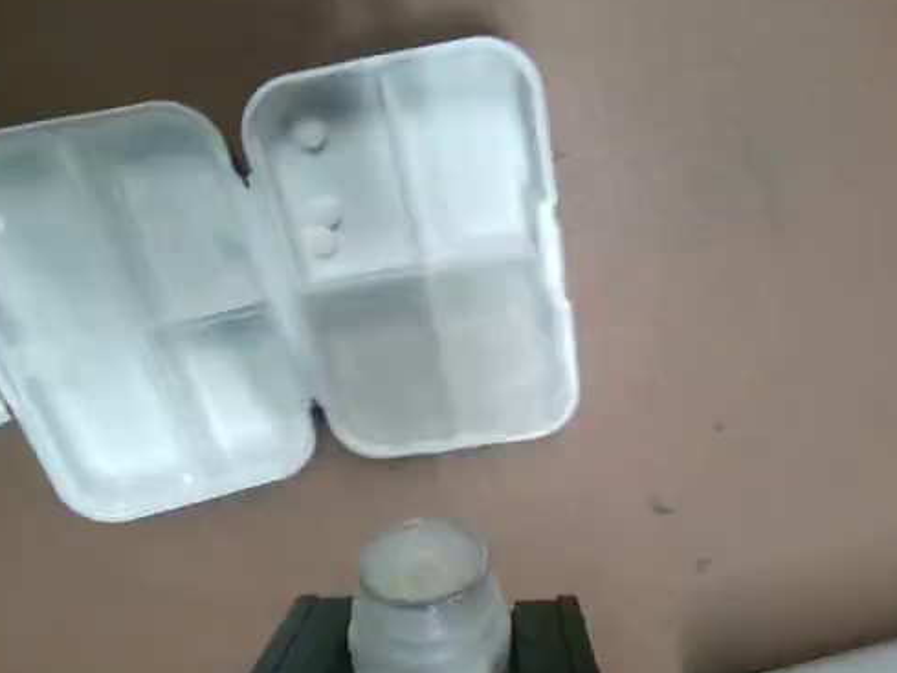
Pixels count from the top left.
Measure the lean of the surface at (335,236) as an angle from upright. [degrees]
85 degrees

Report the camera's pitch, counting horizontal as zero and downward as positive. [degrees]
68 degrees

